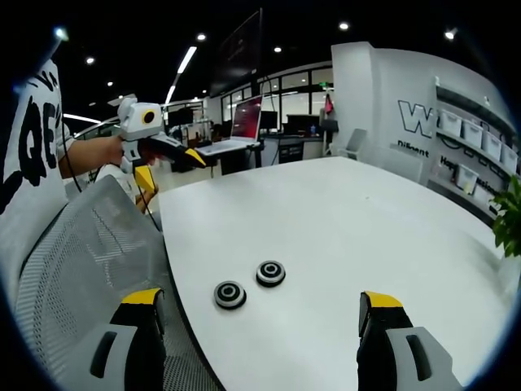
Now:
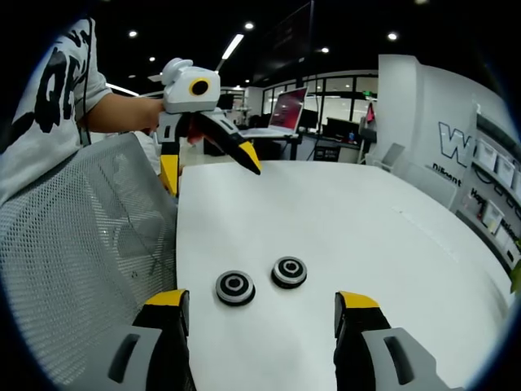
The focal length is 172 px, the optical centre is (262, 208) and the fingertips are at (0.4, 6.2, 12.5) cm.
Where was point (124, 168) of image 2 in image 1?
[112, 207]
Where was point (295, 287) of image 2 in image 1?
[277, 284]
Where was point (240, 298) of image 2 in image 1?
[235, 302]
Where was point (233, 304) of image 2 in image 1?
[230, 308]
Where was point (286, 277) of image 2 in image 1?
[269, 278]
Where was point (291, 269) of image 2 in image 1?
[271, 270]
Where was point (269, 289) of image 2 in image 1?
[257, 290]
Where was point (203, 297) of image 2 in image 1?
[205, 306]
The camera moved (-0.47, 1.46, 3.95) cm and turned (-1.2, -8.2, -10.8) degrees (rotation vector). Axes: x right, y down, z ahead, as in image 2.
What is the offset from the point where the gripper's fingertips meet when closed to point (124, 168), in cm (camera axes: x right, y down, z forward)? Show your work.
Match in image 1: (112, 207)
Lens distortion: too large to triangulate
Depth ≈ 20.3 cm
Right of the camera ≈ -21.8 cm
Down from the camera ≈ -6.3 cm
From the fingertips = (right, down, depth) - fingertips = (-21.8, -6.3, 20.3) - (0.4, 6.2, 12.5) = (-22.2, -12.5, 7.8) cm
Would closing now pinch that exact spot? no
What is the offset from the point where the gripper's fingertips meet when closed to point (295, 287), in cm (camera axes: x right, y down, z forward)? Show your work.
Match in image 1: (277, 284)
Lens distortion: small
Corrected for the turn = (277, 284) rotated by (1.2, 8.2, 10.8) degrees = (287, 285)
Parallax in x = 287 - 295 = -8 px, too small to triangulate
Depth ≈ 19.1 cm
Right of the camera ≈ 4.0 cm
Down from the camera ≈ 9.6 cm
From the fingertips = (right, down, depth) - fingertips = (4.0, 9.6, 19.1) - (0.4, 6.2, 12.5) = (3.6, 3.4, 6.6) cm
Would closing now pinch that exact spot? no
